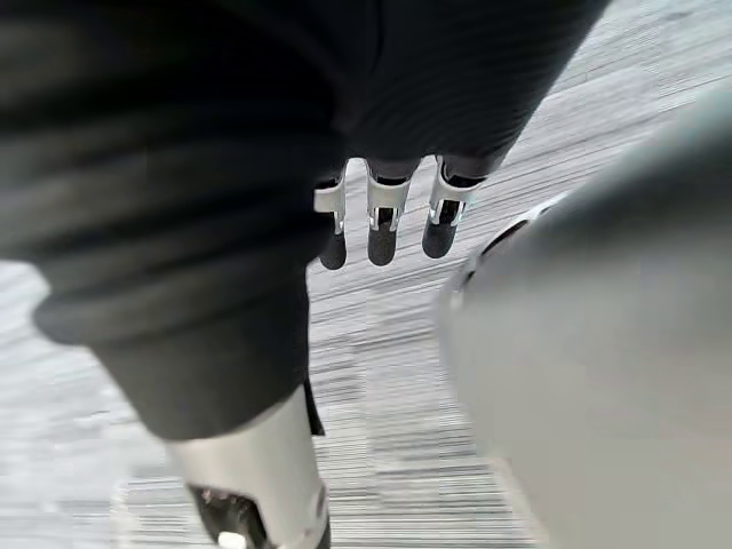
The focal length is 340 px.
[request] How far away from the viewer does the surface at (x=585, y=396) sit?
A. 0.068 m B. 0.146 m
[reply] B
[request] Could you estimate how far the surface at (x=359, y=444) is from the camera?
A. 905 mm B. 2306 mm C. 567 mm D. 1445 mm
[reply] C
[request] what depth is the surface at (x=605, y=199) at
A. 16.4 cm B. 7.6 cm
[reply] A
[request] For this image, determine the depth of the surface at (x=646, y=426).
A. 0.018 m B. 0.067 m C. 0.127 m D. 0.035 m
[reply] C
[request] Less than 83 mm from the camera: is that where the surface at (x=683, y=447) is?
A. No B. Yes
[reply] A
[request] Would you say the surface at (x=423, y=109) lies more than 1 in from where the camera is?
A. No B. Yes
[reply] B
